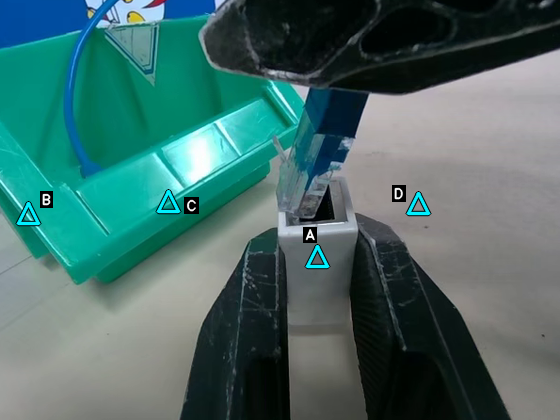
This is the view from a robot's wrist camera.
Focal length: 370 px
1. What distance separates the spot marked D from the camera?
15.3 centimetres
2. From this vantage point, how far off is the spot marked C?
12.9 centimetres
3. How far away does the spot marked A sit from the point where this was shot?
8.4 centimetres
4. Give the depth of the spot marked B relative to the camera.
10.9 centimetres
